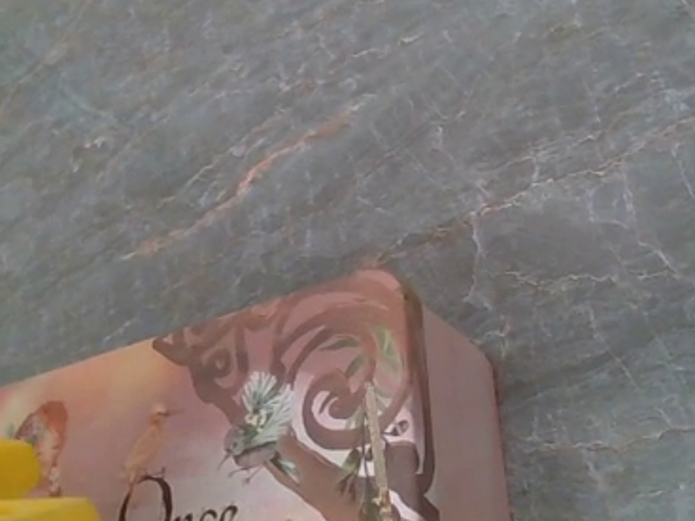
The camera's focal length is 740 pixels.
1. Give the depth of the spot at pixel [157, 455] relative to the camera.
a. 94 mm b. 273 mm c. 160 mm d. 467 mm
b
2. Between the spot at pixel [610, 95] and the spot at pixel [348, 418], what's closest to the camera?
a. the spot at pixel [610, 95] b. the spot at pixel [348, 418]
b
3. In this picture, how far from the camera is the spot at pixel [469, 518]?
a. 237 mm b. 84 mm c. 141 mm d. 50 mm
a
